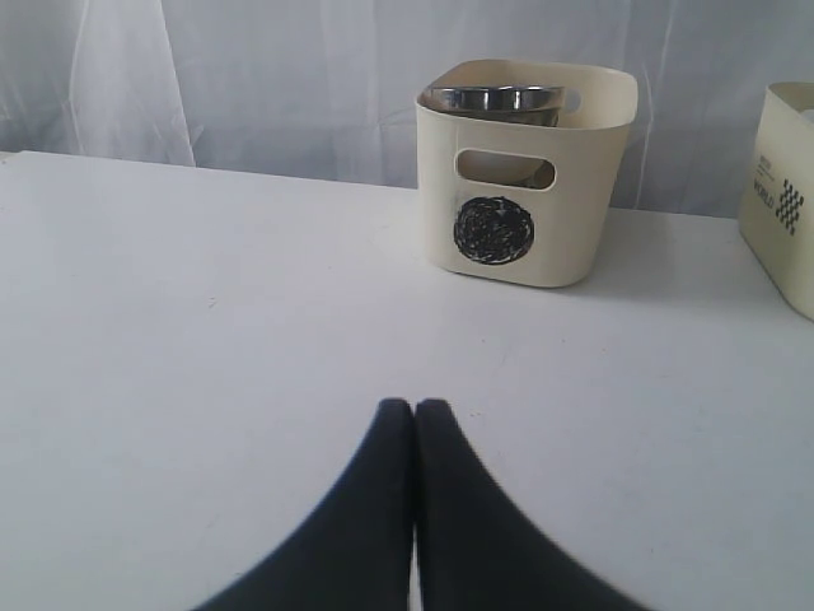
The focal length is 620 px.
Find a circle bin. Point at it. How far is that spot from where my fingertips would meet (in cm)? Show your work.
Where the fingertips would meet: at (413, 444), depth ≈ 12.0 cm
Circle bin: at (510, 229), depth ≈ 56.9 cm
Forward = object depth − fingertip depth = 56.9 − 12.0 = 44.9 cm
Right of the fingertips ≈ 9.5 cm
Down from the fingertips ≈ -7.5 cm
Total distance = √(forward² + right² + down²) = √(44.9² + 9.5² + (-7.5)²) = 46.5 cm
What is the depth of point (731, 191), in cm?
79.6
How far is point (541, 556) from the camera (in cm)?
7.0
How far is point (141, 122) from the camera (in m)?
0.929
